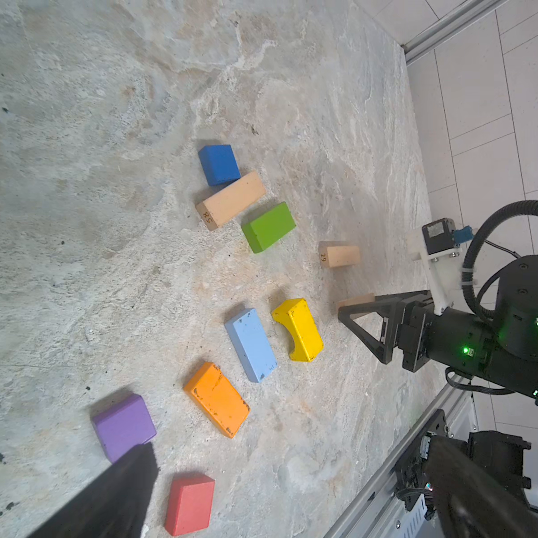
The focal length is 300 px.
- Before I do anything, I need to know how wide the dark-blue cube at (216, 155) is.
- I'd put it at 1.2 inches.
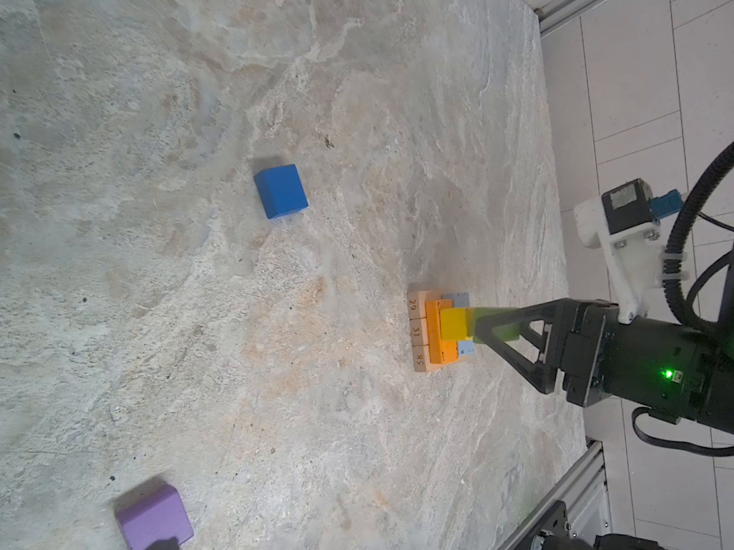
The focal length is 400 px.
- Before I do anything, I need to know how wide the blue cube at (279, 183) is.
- I'd put it at 1.2 inches.
